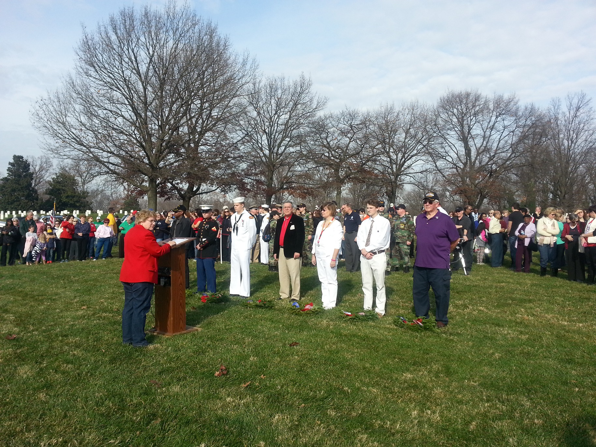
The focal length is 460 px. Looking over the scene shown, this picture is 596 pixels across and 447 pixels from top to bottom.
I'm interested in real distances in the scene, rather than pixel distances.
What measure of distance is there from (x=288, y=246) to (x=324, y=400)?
5204 mm

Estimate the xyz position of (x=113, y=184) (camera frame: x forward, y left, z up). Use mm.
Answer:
(27703, 11149, 2378)

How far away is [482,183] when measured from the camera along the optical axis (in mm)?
43125

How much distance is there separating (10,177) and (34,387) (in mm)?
65154

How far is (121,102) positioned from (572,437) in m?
26.5

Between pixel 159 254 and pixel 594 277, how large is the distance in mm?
11666

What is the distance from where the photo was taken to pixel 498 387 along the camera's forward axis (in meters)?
5.14

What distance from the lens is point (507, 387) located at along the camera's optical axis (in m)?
5.13

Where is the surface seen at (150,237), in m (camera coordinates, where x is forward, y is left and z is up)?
(6.46, 2.09, -0.20)

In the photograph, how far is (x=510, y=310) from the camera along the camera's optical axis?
9078mm

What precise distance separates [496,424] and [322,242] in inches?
210

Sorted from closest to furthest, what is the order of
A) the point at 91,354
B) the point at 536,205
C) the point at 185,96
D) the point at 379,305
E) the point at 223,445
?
the point at 223,445
the point at 91,354
the point at 379,305
the point at 185,96
the point at 536,205

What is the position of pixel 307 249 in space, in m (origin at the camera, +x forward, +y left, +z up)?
(16.16, -0.32, -0.93)

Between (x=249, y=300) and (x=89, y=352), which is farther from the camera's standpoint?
(x=249, y=300)

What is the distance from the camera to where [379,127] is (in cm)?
4300

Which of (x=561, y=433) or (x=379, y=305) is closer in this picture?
(x=561, y=433)

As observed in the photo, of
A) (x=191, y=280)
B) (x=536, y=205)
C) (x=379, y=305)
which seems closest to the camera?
(x=379, y=305)

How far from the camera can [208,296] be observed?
9.69 meters

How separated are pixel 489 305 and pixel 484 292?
151 cm

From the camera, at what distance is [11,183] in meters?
58.9

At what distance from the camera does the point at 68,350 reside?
634 cm

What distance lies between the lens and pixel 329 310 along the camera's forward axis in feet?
29.2

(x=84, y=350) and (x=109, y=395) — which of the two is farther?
(x=84, y=350)
